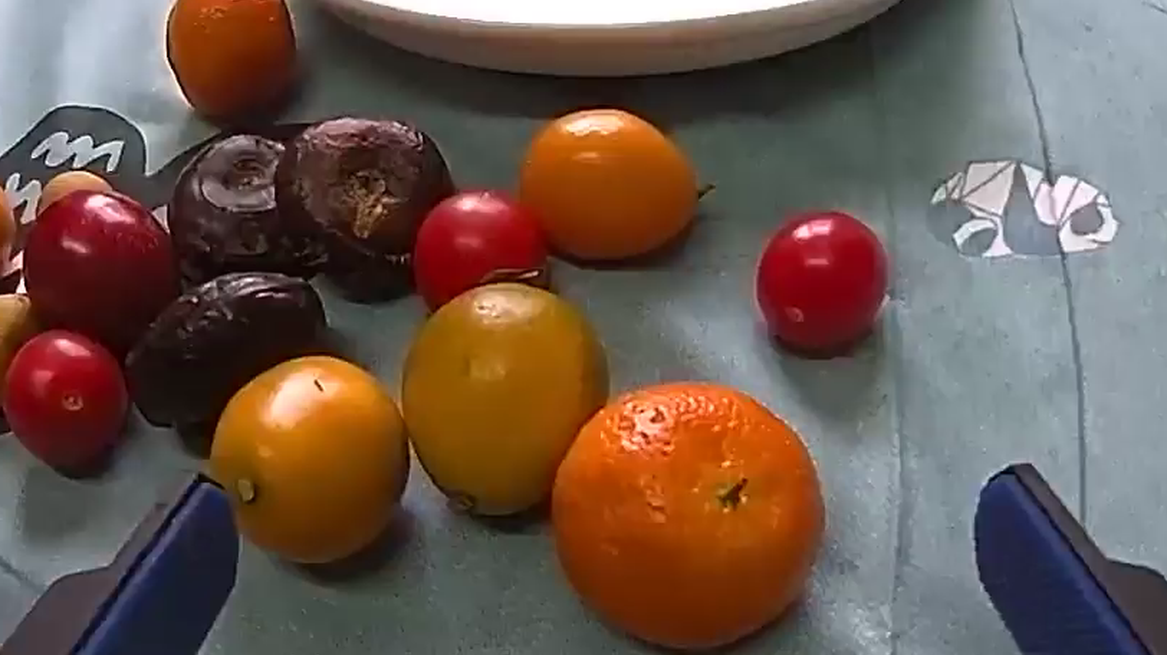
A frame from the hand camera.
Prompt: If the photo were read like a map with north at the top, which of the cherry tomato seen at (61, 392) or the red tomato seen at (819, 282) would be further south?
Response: the cherry tomato

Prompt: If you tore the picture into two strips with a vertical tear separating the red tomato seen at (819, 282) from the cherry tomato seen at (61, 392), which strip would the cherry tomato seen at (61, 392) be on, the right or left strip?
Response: left

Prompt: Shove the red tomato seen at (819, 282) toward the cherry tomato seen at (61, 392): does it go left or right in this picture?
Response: left

